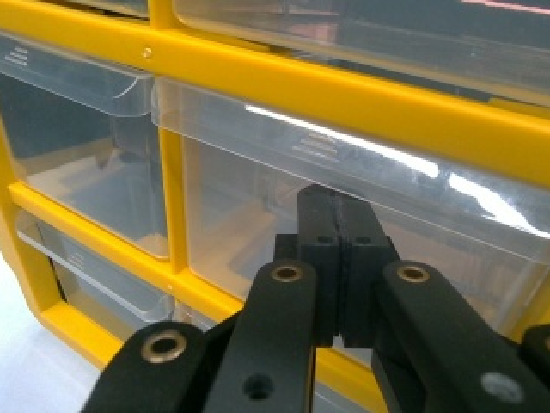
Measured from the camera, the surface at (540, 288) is 3 inches away.
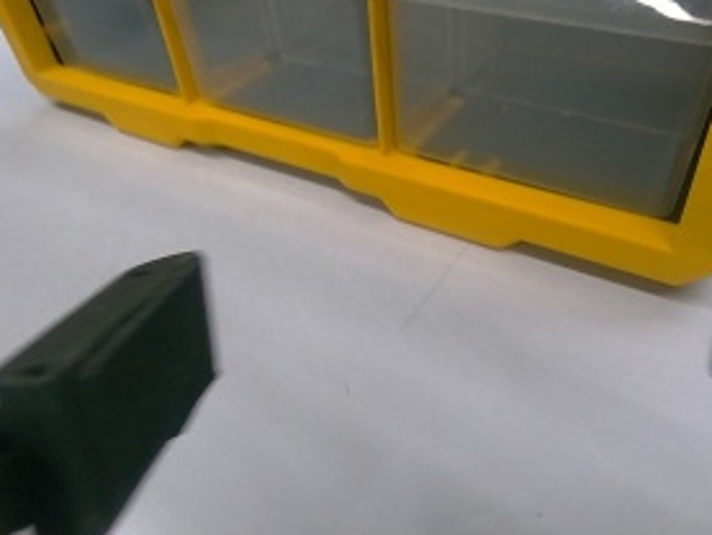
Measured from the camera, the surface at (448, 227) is 9 inches away.
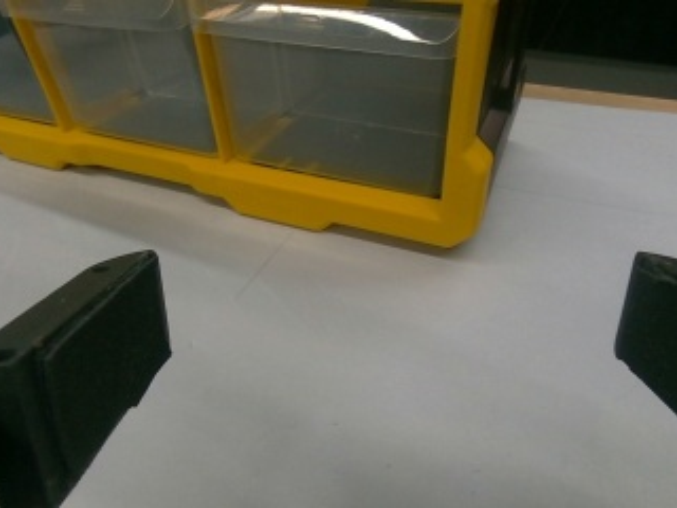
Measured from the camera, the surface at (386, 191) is 9 inches away.
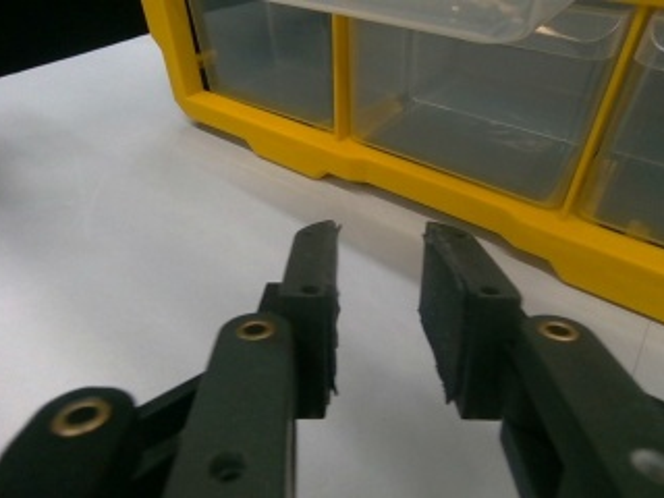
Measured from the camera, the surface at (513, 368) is 3 inches away.
